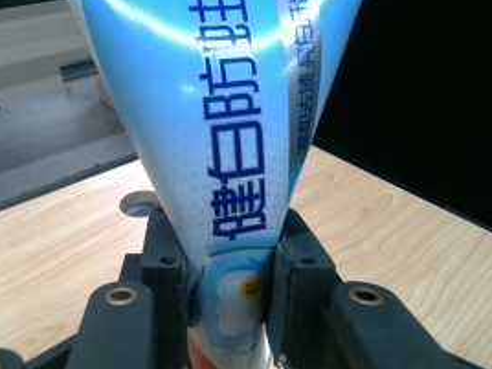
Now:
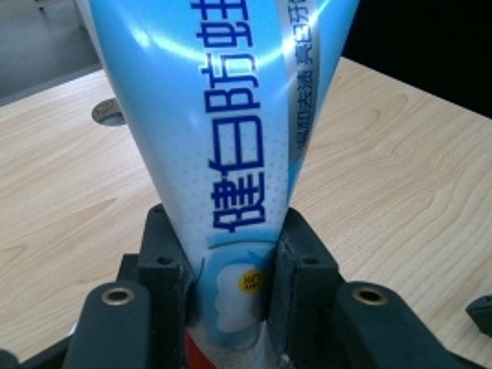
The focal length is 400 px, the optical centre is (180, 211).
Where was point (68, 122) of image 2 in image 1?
[100, 212]
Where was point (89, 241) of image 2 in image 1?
hidden
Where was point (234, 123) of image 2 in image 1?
moved
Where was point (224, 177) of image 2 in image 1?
moved
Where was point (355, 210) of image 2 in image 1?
hidden
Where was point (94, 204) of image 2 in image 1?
hidden
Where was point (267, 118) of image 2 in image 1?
moved
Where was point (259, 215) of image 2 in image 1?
moved
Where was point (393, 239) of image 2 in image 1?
hidden
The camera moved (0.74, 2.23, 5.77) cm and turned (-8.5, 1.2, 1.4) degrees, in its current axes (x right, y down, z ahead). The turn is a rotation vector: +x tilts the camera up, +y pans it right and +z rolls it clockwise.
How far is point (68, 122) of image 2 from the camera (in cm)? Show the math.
In image 1: (100, 212)
Lens distortion: small
Without the rotation = (100, 212) rotated by (8.5, -1.2, -1.4) degrees = (90, 154)
Disparity in y = 154 - 122 = 32 px
Pixels from centre = 154 - 211 = -57 px
Depth = (focal length * move down - pixels from centre * move ahead) / disparity = (400 * 2.23 - (-57) * 5.77) / 32 = (892 - (-328.89)) / 32 = 1220.89 / 32 = 38.2 cm
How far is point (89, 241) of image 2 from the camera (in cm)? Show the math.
In image 1: hidden, so can't triangulate
Depth ~ 27.7 cm
